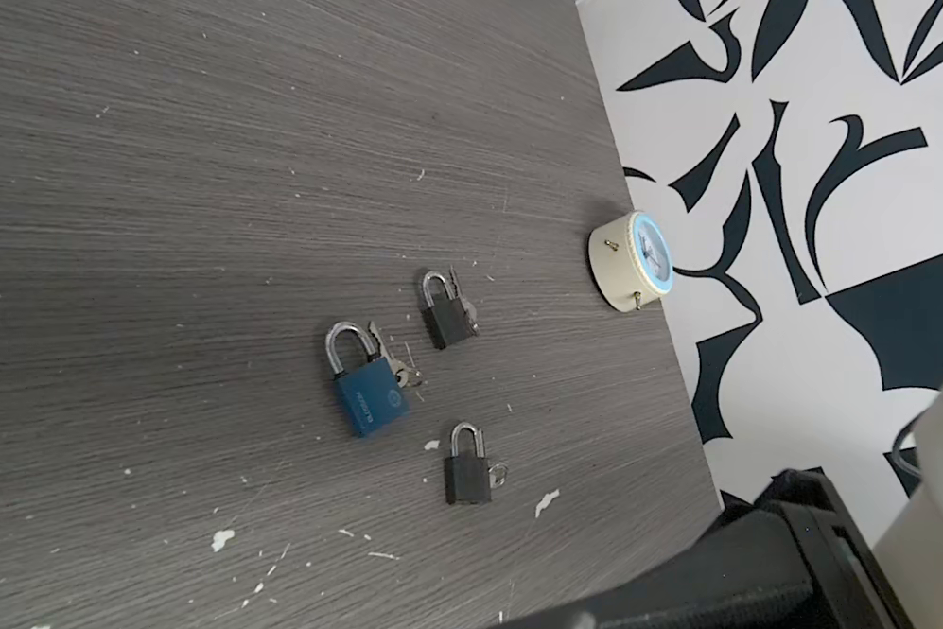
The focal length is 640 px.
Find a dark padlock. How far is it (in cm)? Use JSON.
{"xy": [475, 475], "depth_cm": 41.9}
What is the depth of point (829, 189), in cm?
68.2
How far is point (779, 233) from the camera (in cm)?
71.3
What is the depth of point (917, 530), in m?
0.14
